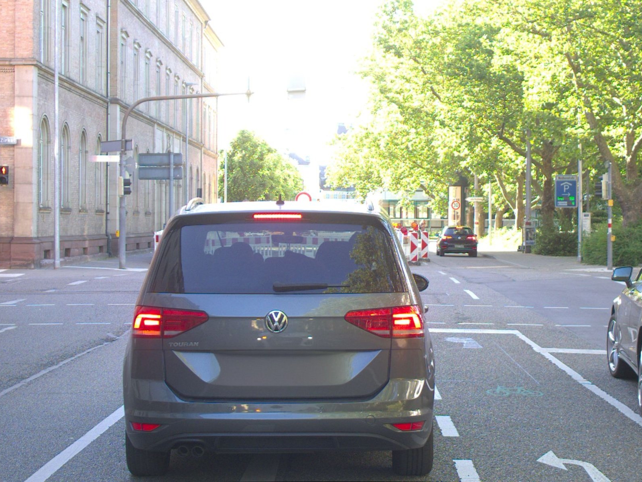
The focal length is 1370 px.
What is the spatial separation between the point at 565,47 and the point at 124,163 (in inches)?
684

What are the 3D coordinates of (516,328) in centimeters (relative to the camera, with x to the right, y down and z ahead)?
(272, 121, 1912)

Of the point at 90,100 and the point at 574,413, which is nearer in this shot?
the point at 574,413

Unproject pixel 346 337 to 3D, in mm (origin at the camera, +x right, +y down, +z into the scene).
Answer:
(132, 508, 7279)

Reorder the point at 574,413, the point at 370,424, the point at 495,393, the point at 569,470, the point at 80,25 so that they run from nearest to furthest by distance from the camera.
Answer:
the point at 370,424 < the point at 569,470 < the point at 574,413 < the point at 495,393 < the point at 80,25

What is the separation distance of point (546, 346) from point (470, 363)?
235cm

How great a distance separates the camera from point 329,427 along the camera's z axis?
723cm

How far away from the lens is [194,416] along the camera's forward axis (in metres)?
7.27

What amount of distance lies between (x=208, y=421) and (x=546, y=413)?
4.42 m

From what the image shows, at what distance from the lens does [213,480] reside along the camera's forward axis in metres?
7.93

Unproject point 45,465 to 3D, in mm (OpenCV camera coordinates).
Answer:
(-1709, 1387, 8568)

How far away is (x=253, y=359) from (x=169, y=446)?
65cm

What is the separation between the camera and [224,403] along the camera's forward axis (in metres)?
7.25

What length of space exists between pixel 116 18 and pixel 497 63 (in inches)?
704

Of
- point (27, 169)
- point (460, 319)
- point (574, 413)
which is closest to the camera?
point (574, 413)

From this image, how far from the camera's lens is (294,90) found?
4324cm

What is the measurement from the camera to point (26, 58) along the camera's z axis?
131ft

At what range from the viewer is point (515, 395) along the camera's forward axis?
11931 millimetres

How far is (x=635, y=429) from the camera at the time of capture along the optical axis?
1017 cm

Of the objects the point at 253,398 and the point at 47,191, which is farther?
the point at 47,191

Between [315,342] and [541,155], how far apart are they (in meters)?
58.6

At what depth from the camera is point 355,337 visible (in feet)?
23.9

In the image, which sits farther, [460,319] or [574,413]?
[460,319]
